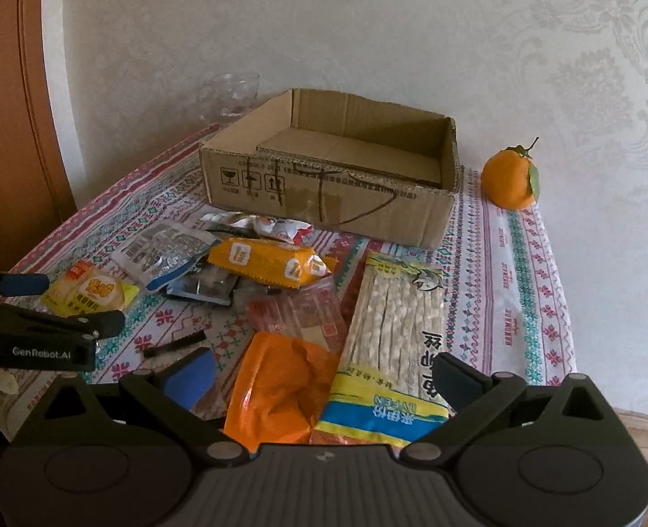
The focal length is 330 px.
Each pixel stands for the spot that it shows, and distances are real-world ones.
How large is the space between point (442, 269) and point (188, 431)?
11.10 inches

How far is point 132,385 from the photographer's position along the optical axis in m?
0.077

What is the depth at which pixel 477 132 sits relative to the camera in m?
0.444

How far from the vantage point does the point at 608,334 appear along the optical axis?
533 mm

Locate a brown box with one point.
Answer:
(337, 168)

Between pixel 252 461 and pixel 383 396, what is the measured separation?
124 mm

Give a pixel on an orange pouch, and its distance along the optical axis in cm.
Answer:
[278,399], 17.8 cm

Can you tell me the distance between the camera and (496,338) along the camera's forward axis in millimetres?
245

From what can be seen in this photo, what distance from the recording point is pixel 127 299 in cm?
23.3

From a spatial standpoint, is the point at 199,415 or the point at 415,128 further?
the point at 415,128

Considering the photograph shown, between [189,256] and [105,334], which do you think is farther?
[189,256]

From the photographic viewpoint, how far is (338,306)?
0.768 ft

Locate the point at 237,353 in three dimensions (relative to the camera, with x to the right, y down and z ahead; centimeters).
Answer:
(-6.0, 6.2, 22.1)

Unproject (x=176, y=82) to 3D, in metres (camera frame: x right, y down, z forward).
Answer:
(-0.294, -0.364, 0.556)

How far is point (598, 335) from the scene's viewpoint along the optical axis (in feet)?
1.787

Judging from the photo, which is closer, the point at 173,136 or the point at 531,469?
the point at 531,469

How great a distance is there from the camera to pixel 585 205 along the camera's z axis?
0.427 m

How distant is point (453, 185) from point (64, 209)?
1.028m

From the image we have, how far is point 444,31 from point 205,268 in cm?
43.8
